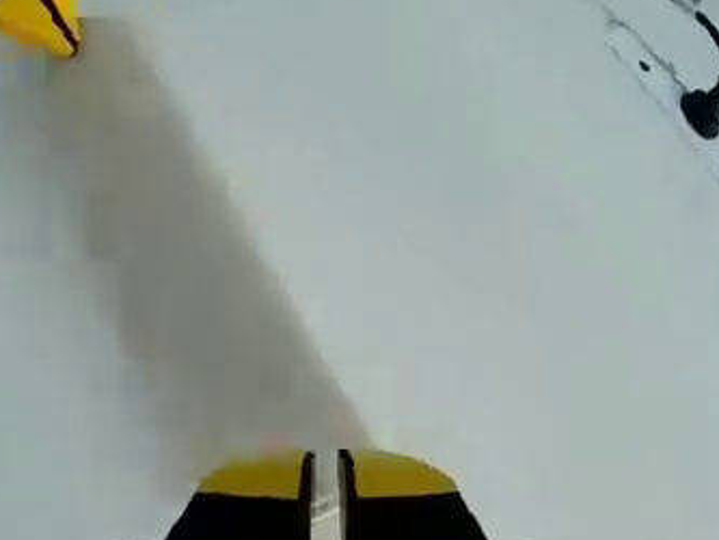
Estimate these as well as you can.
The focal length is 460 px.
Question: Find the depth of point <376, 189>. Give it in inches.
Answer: 7.8

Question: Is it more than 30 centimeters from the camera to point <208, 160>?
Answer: no

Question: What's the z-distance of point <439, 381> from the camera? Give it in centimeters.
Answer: 17.4

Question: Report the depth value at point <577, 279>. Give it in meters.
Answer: 0.196

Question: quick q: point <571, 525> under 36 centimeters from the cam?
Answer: yes

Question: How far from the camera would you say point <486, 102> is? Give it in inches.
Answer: 8.8

